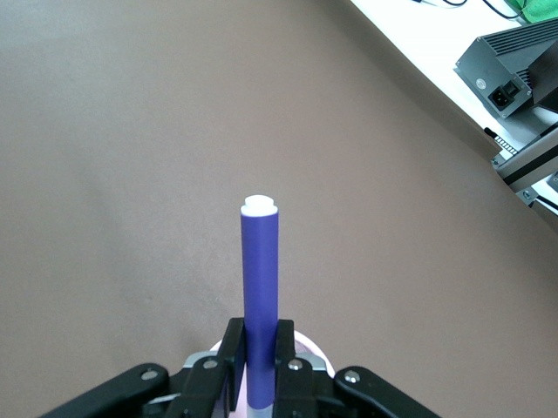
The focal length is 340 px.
The camera's distance to pixel (404, 375) is greater than its distance to the purple pen @ (261, 287) by 16.0 centimeters.
In camera coordinates, pixel (235, 51) has a depth of 43.0 centimeters.
Pixel (75, 144) has a depth from the camera of 33.0 centimeters.
